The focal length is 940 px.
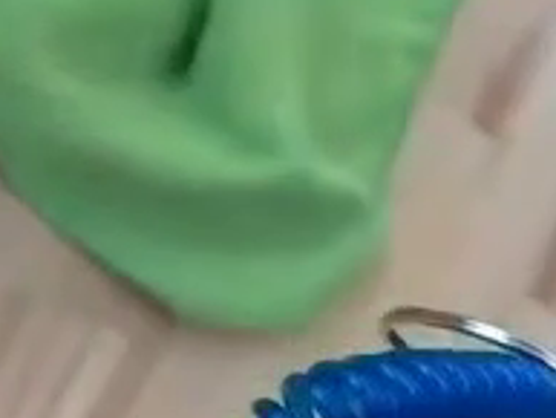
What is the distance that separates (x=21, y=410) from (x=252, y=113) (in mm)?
126

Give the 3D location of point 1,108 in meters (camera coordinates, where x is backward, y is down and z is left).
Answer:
(-0.289, -0.031, 0.086)

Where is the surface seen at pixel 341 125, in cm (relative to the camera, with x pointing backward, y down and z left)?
(-36.6, -3.1, -2.3)

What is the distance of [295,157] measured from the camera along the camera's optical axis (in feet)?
1.127

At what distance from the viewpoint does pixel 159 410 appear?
32.6 centimetres

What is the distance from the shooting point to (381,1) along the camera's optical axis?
38.4 centimetres

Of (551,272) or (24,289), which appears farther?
(551,272)

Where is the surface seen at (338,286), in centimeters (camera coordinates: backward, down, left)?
(-37.4, 3.1, -2.3)

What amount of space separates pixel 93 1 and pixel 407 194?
6.35 inches

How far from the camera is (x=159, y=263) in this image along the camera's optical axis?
316 mm

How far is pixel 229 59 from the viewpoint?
1.050ft

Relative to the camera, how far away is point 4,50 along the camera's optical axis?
0.934 feet

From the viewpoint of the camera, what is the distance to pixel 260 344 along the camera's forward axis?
0.361 m

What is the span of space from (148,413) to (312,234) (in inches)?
3.58

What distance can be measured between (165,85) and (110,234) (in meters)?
0.053

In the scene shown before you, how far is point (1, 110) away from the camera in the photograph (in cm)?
28.9

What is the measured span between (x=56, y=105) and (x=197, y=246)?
0.225 feet

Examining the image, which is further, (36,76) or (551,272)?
(551,272)

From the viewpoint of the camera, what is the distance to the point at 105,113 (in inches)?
11.81

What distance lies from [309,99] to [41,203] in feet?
0.359
